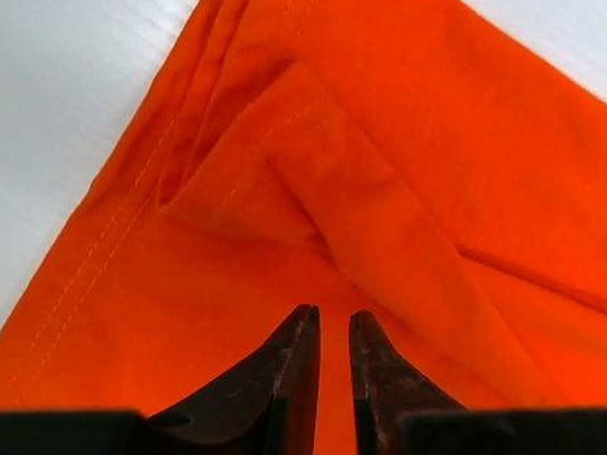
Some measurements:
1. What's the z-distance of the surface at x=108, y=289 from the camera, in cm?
19.7 centimeters.
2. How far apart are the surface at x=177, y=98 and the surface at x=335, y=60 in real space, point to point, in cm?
5.3 centimeters.
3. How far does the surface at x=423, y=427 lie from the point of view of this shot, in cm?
3.3 centimeters.
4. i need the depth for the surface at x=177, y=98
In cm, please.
18.3 centimeters.
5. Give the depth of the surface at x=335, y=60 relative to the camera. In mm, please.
182 millimeters.
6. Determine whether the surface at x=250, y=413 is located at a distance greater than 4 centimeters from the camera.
Yes.
